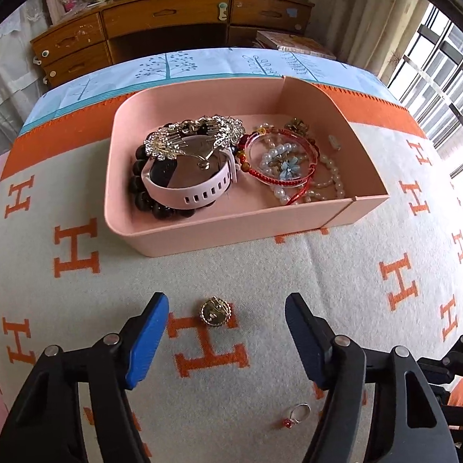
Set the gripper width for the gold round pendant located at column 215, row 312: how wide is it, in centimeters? Looks like 1.9 cm.
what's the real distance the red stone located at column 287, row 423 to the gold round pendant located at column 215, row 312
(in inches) Straight line: 4.0 in.
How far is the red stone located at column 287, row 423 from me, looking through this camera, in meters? The camera is 0.110 m from the red stone located at column 287, row 423.
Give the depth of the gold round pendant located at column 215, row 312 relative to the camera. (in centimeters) The depth is 13.1 cm.
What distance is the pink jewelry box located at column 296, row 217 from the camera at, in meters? Its depth is about 0.125 m.
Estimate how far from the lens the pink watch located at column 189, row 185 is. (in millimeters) Looks like 121 mm.
